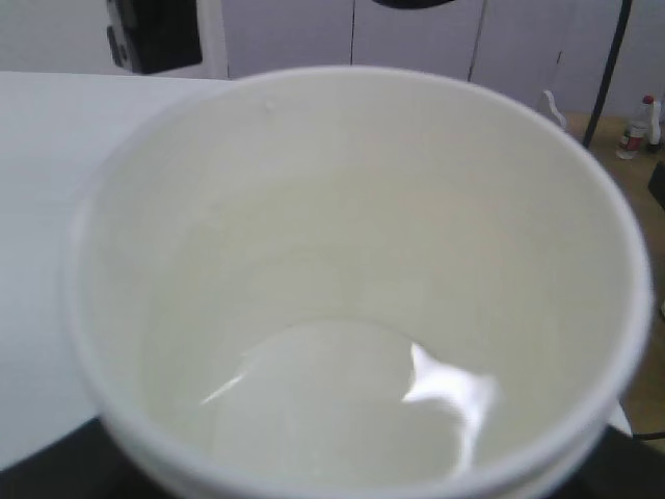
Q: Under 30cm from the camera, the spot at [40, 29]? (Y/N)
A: N.
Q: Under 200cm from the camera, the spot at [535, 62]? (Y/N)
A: Y.
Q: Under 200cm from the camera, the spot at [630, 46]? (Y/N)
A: Y.
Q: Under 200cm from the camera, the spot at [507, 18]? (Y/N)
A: Y.
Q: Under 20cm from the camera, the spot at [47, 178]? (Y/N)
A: N.
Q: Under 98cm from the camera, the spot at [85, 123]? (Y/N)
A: Y.
